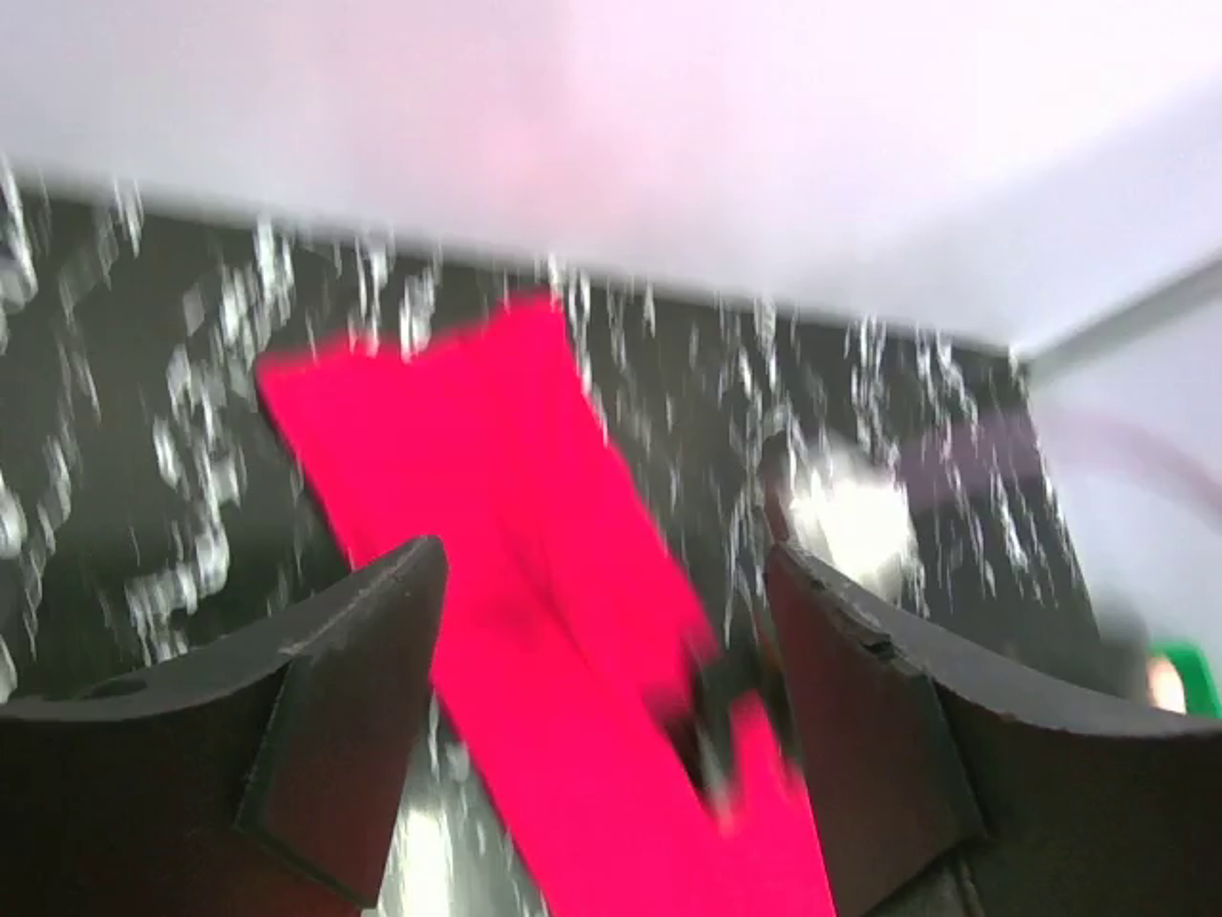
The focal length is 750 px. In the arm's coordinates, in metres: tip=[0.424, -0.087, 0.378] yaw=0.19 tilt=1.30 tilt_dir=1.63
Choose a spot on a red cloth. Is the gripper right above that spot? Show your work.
Red cloth: at (468, 440)
Going straight down, the gripper lands at: (350, 708)
Offset right in the picture ≈ 0.057 m
Offset up in the picture ≈ 0.193 m
Picture right, in the arm's axes = (cos(yaw), sin(yaw)) = (cos(0.19), sin(0.19)) = (0.982, 0.189)
Picture up, in the arm's axes = (-sin(yaw), cos(yaw)) = (-0.189, 0.982)
Move = offset right * picture right + offset up * picture up = 0.057 * (0.982, 0.189) + 0.193 * (-0.189, 0.982) = (0.019, 0.200) m
New position = tip + move = (0.424, -0.087) + (0.019, 0.200) = (0.443, 0.113) m
Distance to move = sqrt(0.019^2 + 0.200^2) = 0.201 m
Lined up (within 0.02 m)? 0.201 >= 0.02, so no
